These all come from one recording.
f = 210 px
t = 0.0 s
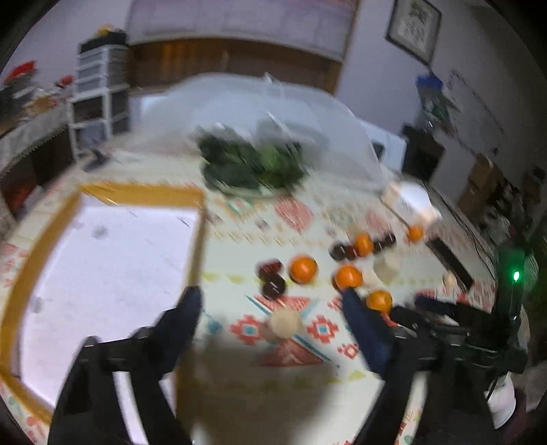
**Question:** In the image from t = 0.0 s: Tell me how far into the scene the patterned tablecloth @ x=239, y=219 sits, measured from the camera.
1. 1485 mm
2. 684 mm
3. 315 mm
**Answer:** 3.

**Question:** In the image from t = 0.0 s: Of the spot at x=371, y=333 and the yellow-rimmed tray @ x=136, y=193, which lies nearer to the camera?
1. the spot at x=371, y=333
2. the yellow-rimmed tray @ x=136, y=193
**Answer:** 1.

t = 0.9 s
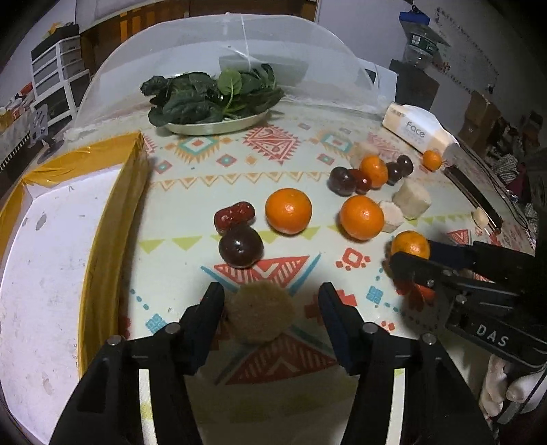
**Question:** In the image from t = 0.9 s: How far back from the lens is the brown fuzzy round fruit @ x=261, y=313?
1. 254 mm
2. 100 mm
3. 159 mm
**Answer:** 2.

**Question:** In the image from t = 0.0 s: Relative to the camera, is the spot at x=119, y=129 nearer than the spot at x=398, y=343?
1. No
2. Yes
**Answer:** 1.

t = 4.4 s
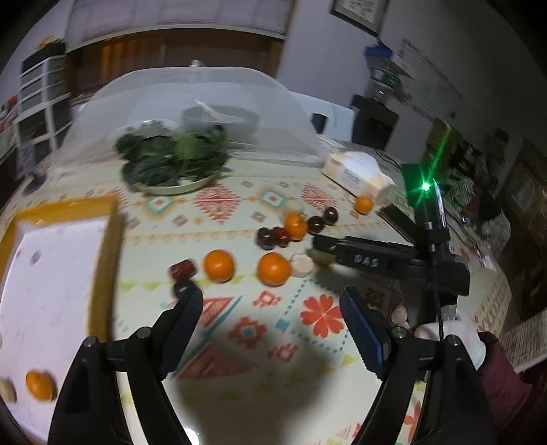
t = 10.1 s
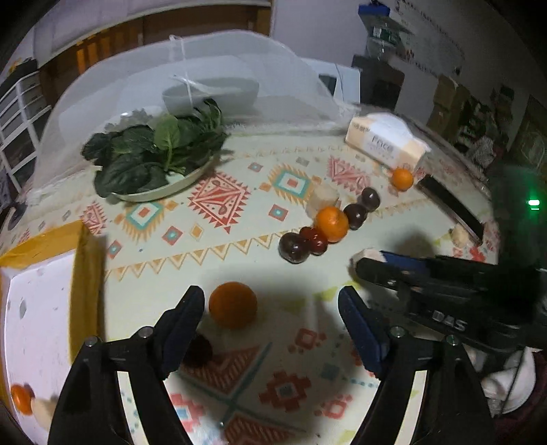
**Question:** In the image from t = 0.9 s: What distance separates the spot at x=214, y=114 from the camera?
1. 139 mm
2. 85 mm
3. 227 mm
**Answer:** 3.

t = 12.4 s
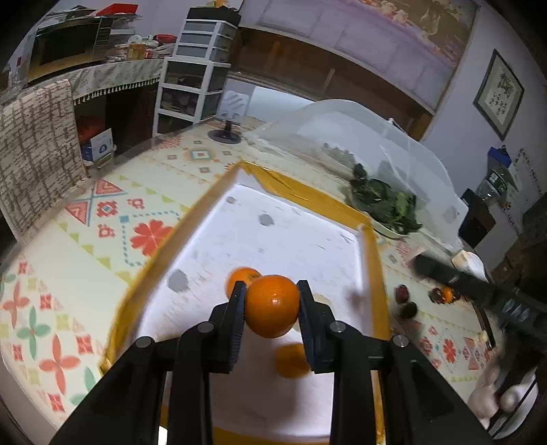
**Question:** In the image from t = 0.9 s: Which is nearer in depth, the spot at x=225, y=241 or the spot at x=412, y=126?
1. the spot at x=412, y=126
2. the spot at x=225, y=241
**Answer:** 2.

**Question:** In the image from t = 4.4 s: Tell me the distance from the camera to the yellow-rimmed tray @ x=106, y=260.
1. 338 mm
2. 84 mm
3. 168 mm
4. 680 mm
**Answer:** 3.

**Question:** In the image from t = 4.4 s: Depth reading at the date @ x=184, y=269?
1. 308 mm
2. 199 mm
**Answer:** 2.

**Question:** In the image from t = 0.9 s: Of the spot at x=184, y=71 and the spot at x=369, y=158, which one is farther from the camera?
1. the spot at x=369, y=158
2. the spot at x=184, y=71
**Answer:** 2.

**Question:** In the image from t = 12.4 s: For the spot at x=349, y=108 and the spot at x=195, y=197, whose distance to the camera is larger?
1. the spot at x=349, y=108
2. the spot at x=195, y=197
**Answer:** 1.

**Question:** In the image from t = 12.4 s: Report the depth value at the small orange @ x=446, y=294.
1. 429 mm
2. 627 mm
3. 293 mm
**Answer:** 3.

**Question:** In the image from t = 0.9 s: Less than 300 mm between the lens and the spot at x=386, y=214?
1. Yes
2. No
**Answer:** 1.

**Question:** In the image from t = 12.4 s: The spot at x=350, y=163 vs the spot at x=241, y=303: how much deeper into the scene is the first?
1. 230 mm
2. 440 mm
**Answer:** 2.

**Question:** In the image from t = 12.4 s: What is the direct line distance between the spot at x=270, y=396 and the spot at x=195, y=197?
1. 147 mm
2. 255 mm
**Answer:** 2.

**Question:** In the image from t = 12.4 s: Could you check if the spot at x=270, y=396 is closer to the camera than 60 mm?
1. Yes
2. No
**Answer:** 2.

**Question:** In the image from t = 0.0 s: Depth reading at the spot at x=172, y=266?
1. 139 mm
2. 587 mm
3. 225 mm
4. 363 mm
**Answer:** 3.

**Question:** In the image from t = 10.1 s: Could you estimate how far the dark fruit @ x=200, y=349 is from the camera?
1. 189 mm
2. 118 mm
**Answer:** 2.

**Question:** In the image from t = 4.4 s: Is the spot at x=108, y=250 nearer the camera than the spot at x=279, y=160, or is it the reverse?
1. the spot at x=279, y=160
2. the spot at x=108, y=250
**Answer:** 2.

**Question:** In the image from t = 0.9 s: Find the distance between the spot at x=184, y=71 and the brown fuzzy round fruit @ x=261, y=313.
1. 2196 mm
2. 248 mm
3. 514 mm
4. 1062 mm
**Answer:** 3.

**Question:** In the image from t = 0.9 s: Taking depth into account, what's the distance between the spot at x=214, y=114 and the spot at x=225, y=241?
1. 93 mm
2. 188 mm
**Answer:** 2.

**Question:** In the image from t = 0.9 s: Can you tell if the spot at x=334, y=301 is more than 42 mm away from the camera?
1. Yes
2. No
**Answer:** 1.

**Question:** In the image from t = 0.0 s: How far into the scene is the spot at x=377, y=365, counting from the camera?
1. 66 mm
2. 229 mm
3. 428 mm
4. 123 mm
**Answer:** 1.

